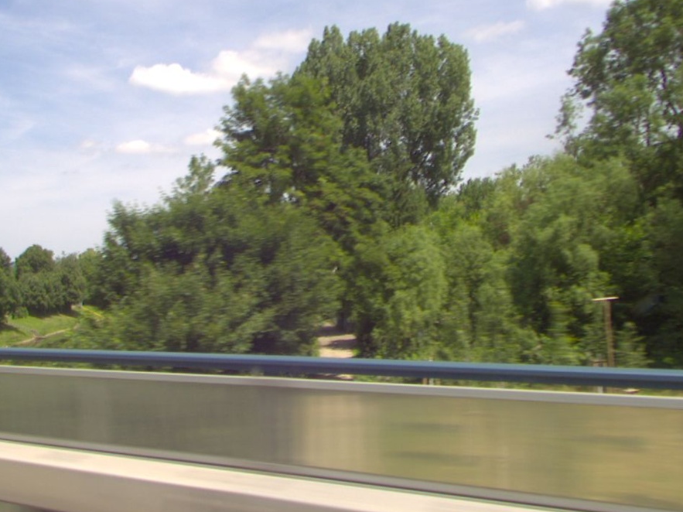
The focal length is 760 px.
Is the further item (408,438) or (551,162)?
(551,162)

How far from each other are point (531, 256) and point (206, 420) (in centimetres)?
2580

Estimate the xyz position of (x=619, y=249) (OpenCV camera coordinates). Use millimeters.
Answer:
(15629, -275, 46297)

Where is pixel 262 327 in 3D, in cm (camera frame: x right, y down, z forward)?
(-245, 211, 2313)

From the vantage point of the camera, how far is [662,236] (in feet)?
128

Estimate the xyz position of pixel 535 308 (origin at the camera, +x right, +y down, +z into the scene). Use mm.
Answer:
(10138, 2743, 42245)

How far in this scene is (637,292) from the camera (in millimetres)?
42594

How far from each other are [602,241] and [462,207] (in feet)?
39.0

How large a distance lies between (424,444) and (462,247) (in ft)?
63.8

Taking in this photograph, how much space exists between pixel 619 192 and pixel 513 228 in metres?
7.78

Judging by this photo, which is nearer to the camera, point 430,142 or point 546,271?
point 546,271

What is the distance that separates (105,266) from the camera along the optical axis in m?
25.7

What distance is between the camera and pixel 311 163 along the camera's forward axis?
4256 cm

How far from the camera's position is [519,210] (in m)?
50.5

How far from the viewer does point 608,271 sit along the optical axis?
43.1 metres

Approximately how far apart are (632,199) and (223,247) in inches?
942

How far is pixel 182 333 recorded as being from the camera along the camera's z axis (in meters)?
21.4

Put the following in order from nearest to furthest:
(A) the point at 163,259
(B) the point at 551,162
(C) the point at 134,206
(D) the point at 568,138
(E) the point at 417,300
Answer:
1. (A) the point at 163,259
2. (C) the point at 134,206
3. (E) the point at 417,300
4. (B) the point at 551,162
5. (D) the point at 568,138

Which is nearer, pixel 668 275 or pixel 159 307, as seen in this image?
pixel 159 307

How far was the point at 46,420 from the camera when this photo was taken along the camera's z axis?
11.8 ft

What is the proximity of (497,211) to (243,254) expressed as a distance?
30.4 m

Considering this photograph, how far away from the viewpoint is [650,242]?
3934 cm

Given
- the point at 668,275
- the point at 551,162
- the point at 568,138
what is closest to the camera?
the point at 668,275
